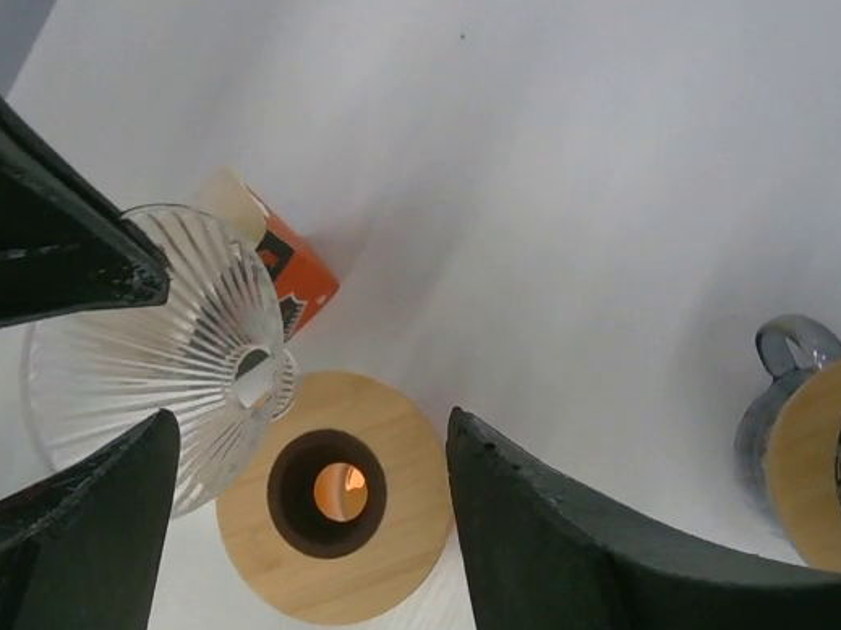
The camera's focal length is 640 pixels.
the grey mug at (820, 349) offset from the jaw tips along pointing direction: 4 inches
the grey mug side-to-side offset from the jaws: right: 9 inches
